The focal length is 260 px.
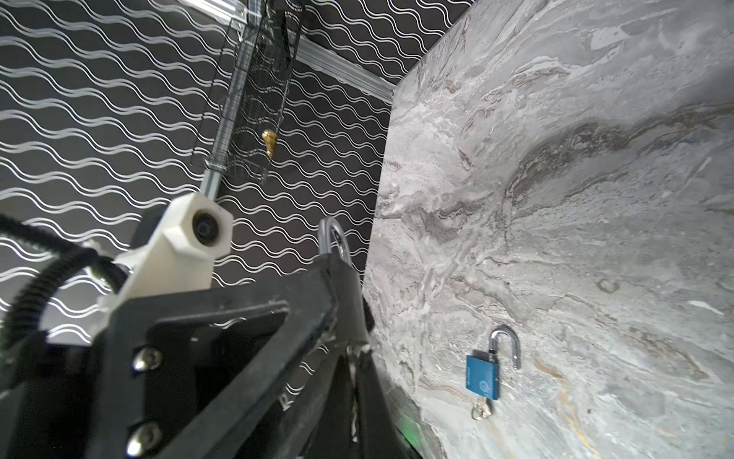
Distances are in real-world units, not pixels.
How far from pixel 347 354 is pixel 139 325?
0.07 metres

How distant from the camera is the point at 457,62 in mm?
481

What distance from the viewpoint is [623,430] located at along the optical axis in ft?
0.63

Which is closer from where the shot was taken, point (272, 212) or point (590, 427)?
point (590, 427)

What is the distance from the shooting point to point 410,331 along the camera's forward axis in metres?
0.44

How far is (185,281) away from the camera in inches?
5.71

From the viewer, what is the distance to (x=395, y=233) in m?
0.55

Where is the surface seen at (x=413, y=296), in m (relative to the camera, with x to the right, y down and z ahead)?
(0.103, 0.120, 0.452)

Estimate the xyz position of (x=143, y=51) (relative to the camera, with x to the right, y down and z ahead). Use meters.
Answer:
(-0.450, -0.344, 0.548)

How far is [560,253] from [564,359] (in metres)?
0.09

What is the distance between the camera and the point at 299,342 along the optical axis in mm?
77

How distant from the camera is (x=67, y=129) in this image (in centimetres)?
48.5

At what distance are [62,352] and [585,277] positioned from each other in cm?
34.3

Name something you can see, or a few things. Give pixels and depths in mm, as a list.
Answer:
- blue padlock (483, 375): 288 mm
- small key (481, 409): 293 mm

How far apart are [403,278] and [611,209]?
1.023 feet

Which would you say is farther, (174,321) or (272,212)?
(272,212)

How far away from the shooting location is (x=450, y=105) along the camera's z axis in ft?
1.55

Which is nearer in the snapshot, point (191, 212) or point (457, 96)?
point (191, 212)
